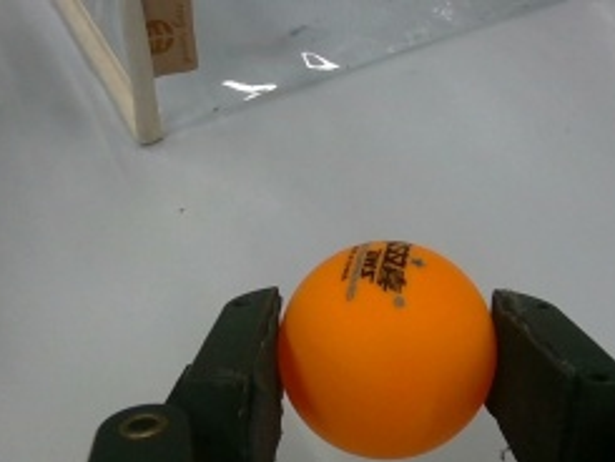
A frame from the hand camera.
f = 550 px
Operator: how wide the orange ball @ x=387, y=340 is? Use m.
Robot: Just about 0.03 meters.
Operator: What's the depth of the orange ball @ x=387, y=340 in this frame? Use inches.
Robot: The orange ball @ x=387, y=340 sits about 3 inches away.
